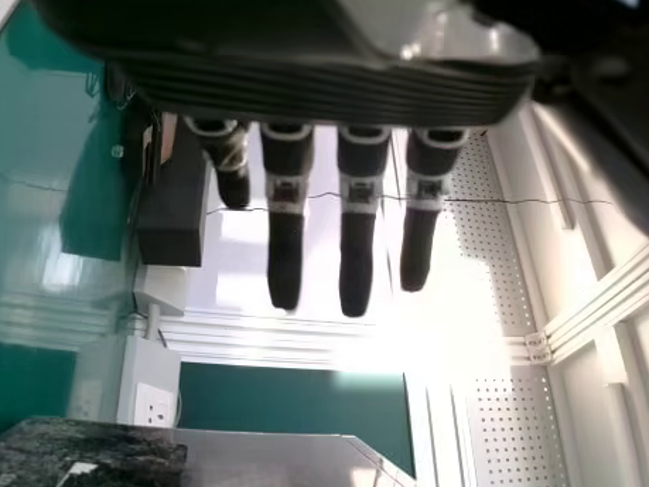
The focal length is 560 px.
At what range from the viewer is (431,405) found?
1.082 m

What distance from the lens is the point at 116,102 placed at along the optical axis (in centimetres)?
66.9

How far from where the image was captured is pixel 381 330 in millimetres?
1171

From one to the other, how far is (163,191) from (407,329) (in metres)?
0.594

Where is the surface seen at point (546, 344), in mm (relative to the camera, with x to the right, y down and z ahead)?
(517, 236, 1211)

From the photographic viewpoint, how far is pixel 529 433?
3.619ft

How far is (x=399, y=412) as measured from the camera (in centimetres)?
108.0

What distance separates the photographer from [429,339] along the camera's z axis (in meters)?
1.178

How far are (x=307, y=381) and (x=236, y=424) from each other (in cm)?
16.6

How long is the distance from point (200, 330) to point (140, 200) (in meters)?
0.324

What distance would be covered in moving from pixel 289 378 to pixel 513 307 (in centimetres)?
56.5

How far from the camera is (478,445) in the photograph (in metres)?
1.066

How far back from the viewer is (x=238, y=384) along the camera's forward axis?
1.058m

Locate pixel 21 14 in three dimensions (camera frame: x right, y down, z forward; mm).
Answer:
(-207, -157, 323)

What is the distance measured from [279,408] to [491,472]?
45.5 centimetres

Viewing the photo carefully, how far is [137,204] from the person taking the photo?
2.962 feet

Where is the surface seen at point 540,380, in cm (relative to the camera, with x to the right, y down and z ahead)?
(49.3, 31.1, 117.7)
